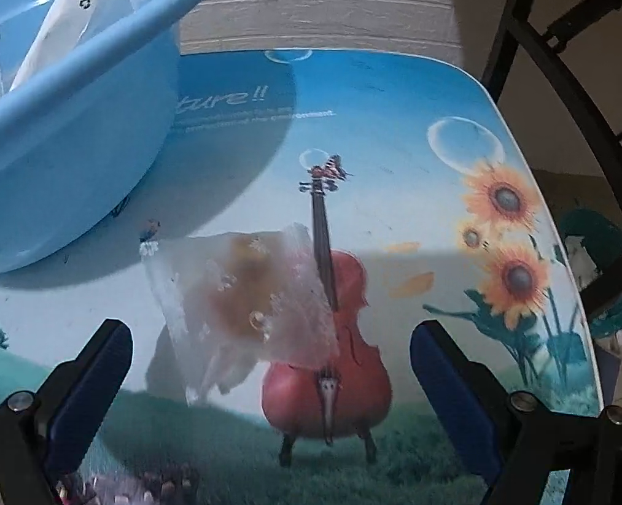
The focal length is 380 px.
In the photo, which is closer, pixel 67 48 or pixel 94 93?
pixel 94 93

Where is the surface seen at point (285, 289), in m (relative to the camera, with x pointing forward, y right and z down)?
(0.127, -0.008, 0.013)

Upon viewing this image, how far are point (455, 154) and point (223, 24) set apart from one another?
1.726 feet

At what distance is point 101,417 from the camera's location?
0.083 meters

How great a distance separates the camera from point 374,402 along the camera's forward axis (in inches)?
5.01

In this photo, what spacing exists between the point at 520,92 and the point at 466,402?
0.764 metres

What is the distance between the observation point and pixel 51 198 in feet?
0.375

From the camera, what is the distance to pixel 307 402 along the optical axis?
0.127 meters

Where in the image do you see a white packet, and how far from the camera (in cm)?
(86,5), 13.1 cm

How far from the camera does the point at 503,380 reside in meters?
0.131

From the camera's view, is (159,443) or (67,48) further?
(67,48)

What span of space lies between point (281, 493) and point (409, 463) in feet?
0.147

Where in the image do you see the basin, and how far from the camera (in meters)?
[25,165], 0.093 meters

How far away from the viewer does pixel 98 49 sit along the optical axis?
0.076m

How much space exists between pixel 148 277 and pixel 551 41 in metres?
0.519

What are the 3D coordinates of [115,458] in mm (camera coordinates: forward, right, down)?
(109, -68, 78)

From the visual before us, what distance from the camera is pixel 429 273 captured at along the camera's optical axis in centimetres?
15.6

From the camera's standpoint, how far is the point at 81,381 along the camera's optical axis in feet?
0.246

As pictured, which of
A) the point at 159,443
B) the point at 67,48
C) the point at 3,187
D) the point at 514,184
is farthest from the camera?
the point at 514,184
